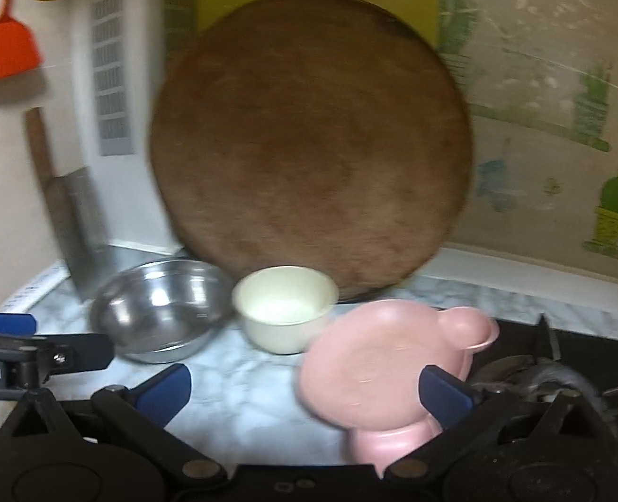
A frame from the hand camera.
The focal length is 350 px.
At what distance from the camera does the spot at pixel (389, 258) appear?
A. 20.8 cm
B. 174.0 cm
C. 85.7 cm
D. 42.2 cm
D.
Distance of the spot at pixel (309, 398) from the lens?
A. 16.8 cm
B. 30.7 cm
B.
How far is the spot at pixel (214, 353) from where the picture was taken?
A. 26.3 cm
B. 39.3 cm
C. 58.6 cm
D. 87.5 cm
B.
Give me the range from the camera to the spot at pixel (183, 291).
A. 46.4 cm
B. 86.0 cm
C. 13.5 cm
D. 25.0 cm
A.
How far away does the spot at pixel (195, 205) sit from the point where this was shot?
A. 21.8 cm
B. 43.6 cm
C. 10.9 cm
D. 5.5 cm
B.
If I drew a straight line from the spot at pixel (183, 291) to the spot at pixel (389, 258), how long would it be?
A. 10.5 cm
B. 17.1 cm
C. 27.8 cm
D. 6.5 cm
C.
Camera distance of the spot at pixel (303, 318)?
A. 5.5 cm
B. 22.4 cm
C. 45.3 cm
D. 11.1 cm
C.
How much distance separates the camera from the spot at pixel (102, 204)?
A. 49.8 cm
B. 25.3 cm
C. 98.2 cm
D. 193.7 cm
A.
